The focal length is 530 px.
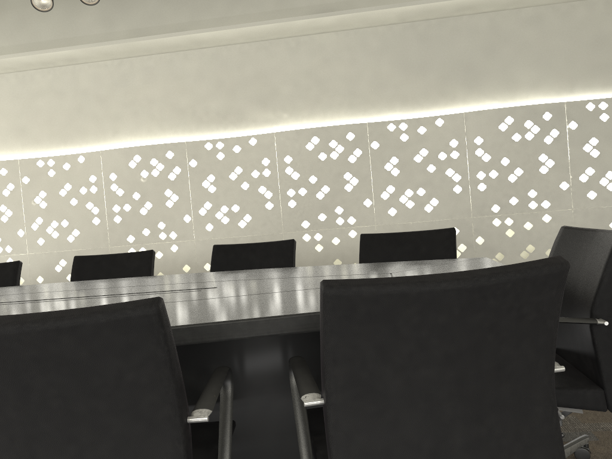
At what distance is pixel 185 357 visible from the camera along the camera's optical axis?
1378mm

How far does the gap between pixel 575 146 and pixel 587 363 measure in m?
2.18

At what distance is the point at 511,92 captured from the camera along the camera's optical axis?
3304 mm

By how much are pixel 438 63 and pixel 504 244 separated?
121 cm

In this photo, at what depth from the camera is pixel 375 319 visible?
32.5 inches

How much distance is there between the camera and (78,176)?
360 centimetres

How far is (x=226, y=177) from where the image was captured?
11.4 feet

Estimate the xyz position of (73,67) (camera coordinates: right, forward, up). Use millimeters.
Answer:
(-1592, 3634, 1113)

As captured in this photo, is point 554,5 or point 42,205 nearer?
point 554,5

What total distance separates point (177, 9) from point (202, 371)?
2893mm

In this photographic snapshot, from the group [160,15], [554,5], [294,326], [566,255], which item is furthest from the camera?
[160,15]

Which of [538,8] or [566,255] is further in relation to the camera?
[538,8]

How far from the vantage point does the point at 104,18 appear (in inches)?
142

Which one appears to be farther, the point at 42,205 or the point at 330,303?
the point at 42,205

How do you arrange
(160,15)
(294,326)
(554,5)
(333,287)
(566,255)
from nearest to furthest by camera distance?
1. (333,287)
2. (294,326)
3. (566,255)
4. (554,5)
5. (160,15)

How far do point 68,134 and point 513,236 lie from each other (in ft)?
9.93

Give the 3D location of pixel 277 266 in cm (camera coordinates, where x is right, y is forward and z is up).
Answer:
(-13, 240, -17)

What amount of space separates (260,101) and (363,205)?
0.97 metres

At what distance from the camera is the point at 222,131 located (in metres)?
3.53

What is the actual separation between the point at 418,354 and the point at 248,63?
2.99 metres

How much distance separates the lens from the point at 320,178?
3.39 meters

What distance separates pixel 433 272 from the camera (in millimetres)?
1576

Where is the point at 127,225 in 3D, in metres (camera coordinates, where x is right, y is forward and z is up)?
(-1.20, 3.57, 0.03)
